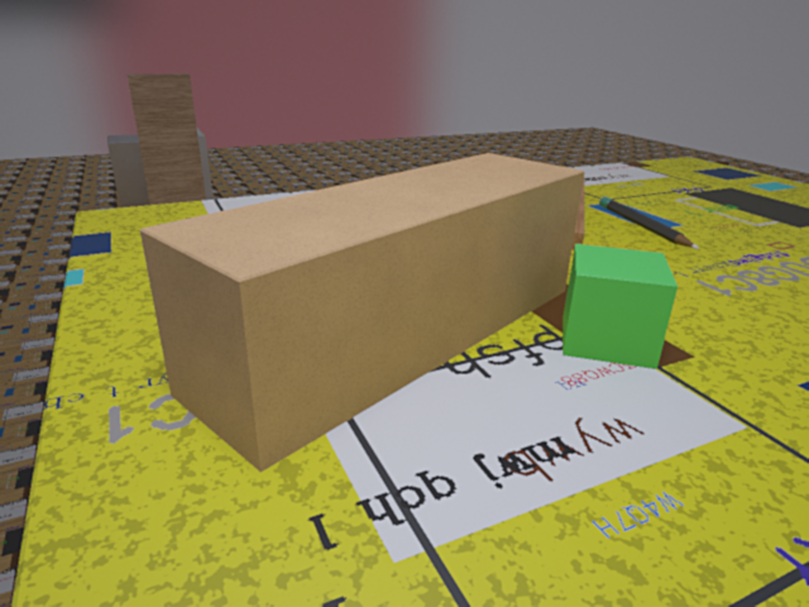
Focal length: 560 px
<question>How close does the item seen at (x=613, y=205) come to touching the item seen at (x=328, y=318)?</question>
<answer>0.15 meters.</answer>
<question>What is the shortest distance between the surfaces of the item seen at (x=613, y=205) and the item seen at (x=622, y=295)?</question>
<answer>0.16 meters.</answer>
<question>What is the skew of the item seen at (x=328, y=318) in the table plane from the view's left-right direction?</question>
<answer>47°.</answer>
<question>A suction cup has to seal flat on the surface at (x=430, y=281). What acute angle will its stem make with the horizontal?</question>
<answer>0°.</answer>
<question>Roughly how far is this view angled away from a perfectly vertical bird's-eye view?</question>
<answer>64°.</answer>
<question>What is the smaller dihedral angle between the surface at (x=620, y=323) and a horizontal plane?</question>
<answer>90°.</answer>
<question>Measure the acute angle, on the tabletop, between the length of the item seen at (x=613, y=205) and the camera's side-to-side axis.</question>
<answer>76°.</answer>
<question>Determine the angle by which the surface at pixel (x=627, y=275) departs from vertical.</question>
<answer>88°.</answer>
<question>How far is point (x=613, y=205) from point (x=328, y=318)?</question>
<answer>0.43 meters.</answer>
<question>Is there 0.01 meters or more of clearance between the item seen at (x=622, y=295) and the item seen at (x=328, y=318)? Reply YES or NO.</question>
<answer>YES.</answer>
